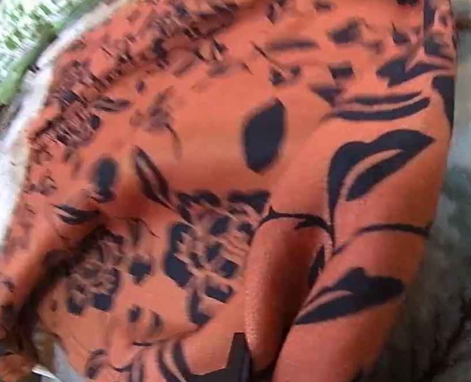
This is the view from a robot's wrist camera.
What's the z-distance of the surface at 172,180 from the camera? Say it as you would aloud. Seventeen centimetres.
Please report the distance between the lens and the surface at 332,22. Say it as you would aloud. Nineteen centimetres.
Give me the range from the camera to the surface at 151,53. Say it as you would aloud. Twenty-nine centimetres.
